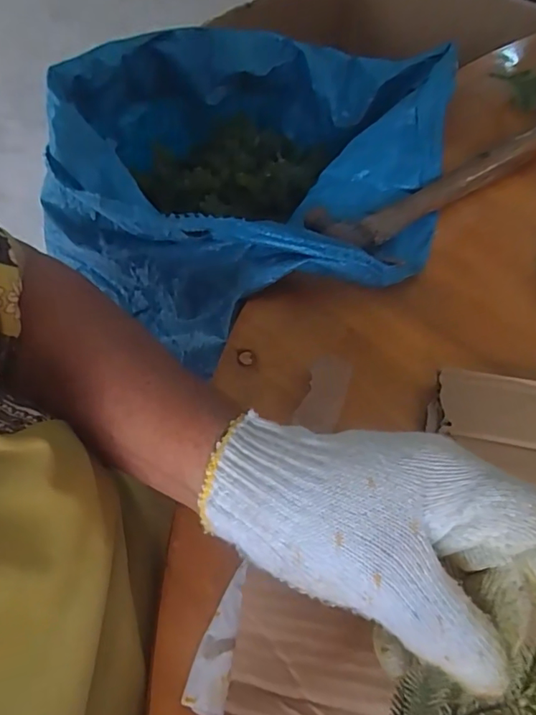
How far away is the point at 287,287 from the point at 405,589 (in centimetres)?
26.3

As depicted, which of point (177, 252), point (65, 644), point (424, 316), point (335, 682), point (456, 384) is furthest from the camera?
point (177, 252)

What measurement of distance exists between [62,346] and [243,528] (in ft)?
0.444

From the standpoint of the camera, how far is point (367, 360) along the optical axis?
356 millimetres

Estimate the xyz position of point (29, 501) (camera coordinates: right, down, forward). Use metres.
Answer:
(-0.092, 0.056, 0.194)

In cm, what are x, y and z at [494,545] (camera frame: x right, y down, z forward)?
(8.2, 6.8, 18.9)

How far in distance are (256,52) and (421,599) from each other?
0.569 m

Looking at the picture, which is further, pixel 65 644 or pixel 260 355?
pixel 260 355

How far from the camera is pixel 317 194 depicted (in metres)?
0.465

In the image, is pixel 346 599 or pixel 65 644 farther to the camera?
pixel 65 644

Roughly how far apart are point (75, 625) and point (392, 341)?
0.849 ft

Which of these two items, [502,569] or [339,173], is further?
[339,173]

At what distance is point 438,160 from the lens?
45.7cm

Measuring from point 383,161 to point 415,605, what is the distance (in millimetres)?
384

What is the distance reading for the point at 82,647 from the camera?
0.213 meters

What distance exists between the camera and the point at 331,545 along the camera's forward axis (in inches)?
7.17

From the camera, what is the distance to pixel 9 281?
25.0 centimetres

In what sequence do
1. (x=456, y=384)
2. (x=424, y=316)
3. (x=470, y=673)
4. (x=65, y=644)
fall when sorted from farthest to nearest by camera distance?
1. (x=424, y=316)
2. (x=456, y=384)
3. (x=65, y=644)
4. (x=470, y=673)

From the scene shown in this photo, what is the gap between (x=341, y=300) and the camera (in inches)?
15.45

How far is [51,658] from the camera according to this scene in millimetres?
201

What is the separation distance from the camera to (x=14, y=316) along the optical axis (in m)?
0.256

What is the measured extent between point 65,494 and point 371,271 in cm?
26.7

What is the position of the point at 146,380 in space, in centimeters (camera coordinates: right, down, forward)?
(-5.8, 1.1, 24.4)
